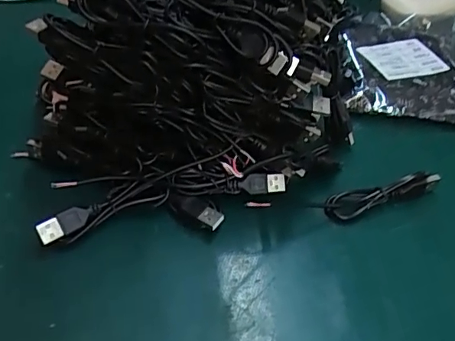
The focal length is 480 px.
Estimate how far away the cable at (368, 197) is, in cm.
33.1
